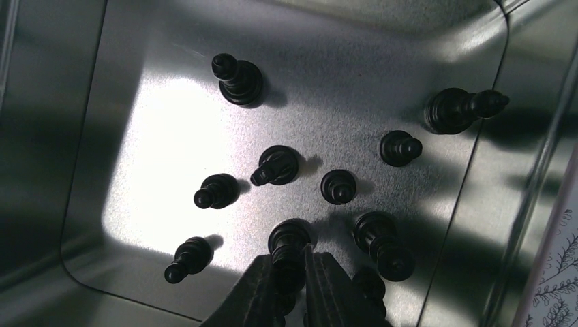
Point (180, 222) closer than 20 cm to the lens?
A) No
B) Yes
B
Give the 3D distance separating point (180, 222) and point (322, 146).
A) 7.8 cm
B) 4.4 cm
A
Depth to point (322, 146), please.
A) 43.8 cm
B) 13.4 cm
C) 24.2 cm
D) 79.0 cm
B
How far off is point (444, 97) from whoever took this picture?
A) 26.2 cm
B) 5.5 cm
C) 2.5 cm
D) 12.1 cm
D
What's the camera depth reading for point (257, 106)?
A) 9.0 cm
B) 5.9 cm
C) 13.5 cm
C
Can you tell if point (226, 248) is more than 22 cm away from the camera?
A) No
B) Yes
A
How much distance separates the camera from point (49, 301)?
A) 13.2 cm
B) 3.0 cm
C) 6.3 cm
A
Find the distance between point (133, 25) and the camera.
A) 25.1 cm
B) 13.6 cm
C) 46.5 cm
B
